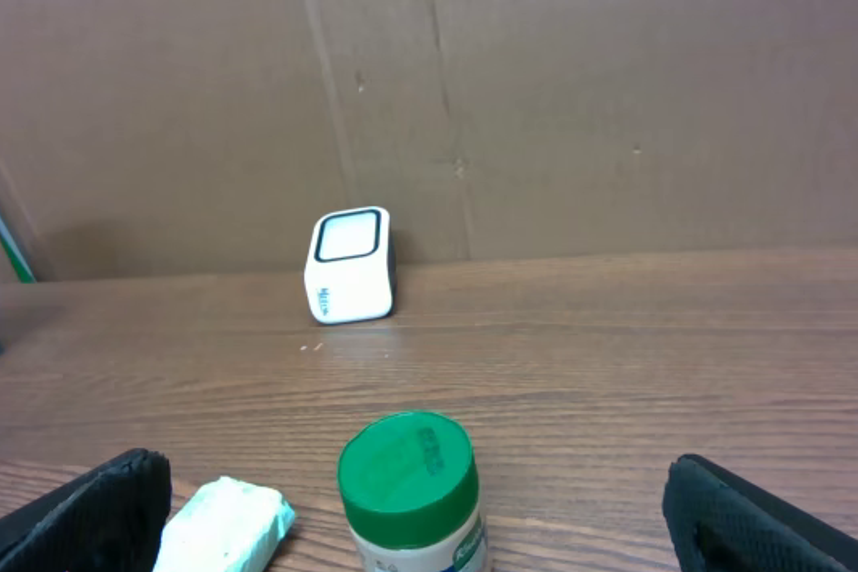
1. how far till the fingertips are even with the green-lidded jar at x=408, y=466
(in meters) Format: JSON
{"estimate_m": 0.113}
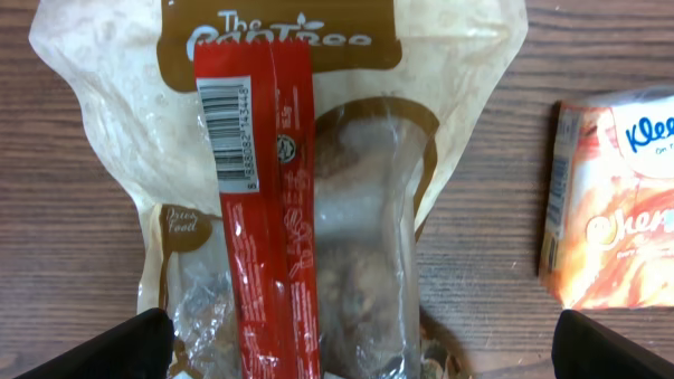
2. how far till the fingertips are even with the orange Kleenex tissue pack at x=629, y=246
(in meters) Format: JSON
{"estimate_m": 0.033}
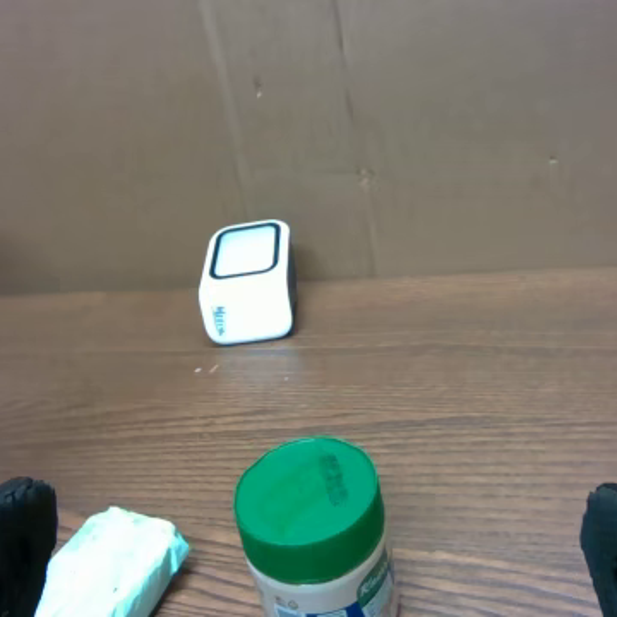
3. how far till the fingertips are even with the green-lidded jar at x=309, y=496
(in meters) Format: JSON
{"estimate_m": 0.113}
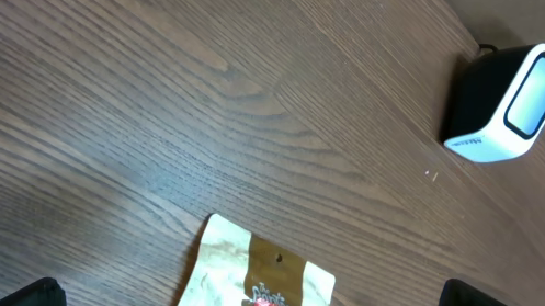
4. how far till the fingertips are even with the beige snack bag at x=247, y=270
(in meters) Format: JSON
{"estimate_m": 0.151}
